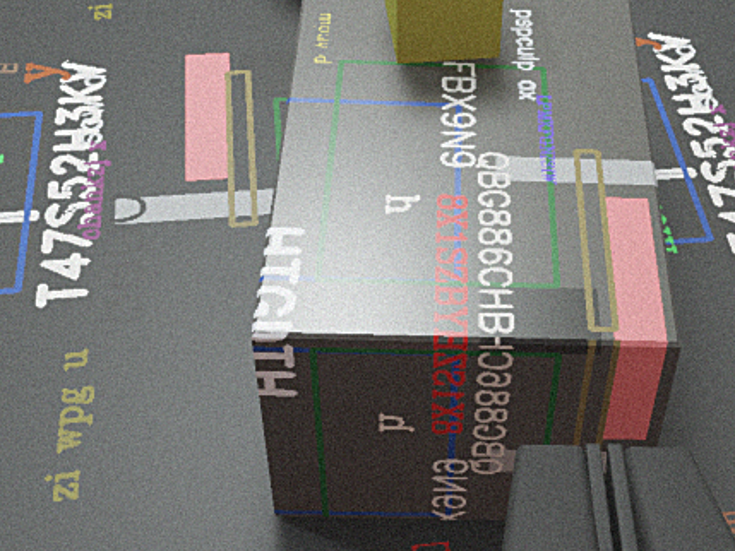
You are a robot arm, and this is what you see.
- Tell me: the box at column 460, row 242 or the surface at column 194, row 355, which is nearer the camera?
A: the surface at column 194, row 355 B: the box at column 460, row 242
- B: the box at column 460, row 242
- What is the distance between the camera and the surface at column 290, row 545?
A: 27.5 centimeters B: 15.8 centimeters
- A: 27.5 centimeters
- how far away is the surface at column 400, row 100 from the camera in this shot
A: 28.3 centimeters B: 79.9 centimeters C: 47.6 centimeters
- A: 28.3 centimeters
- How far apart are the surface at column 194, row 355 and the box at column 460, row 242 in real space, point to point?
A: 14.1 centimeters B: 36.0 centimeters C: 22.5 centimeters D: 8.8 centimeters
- D: 8.8 centimeters
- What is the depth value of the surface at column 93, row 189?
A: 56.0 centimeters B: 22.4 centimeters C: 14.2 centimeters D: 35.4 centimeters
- D: 35.4 centimeters
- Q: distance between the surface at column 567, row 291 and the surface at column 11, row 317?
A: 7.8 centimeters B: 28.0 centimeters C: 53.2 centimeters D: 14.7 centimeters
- D: 14.7 centimeters
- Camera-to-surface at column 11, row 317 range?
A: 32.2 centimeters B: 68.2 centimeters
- A: 32.2 centimeters
